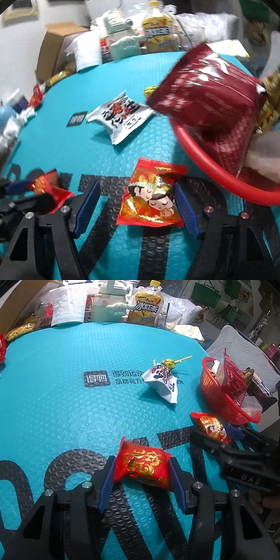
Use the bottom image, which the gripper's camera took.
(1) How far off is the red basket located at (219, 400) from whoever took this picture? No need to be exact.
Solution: I'd say 194 millimeters.
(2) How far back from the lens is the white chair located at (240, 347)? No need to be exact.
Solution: Close to 468 millimeters.
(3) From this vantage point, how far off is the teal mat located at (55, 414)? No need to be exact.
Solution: Approximately 139 millimeters.
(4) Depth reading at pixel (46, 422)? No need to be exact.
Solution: The camera is 128 millimeters from pixel (46, 422).
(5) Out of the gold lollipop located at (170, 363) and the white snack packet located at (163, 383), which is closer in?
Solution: That's the white snack packet.
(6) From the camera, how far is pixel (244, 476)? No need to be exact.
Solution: That's 87 millimeters.
